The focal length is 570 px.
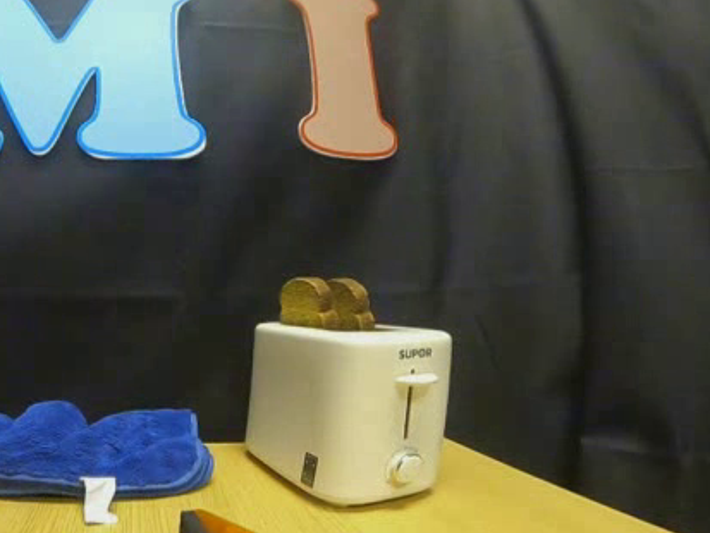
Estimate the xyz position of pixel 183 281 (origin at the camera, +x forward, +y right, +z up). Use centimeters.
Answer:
(62.8, -20.4, -2.0)

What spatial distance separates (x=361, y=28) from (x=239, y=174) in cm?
35.2

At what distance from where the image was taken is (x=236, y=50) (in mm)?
691

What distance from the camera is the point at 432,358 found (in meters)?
0.462

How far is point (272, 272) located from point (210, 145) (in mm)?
194

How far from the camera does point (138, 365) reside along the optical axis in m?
0.601

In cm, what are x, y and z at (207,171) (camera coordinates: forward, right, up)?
(64.9, -17.6, 13.3)

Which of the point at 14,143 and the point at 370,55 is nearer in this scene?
the point at 14,143

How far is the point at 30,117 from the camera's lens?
55.5cm

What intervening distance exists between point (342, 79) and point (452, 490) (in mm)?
594

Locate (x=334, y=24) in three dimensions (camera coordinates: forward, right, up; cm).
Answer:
(76.8, 0.7, 40.0)

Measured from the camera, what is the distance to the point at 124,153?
60.3 cm

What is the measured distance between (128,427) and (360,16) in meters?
0.733

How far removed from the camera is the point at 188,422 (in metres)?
0.541

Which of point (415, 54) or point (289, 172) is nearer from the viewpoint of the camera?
point (289, 172)

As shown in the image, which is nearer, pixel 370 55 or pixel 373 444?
pixel 373 444

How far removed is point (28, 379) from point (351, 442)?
39.7 cm

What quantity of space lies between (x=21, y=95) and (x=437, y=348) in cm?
57.1

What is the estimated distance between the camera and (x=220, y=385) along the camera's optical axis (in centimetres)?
64.3

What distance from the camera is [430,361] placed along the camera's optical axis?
1.511 feet

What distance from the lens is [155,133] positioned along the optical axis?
2.040 ft

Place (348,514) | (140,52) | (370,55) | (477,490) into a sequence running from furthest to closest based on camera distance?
(370,55)
(140,52)
(477,490)
(348,514)

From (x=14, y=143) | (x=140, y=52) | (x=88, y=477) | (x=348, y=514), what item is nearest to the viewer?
(x=88, y=477)
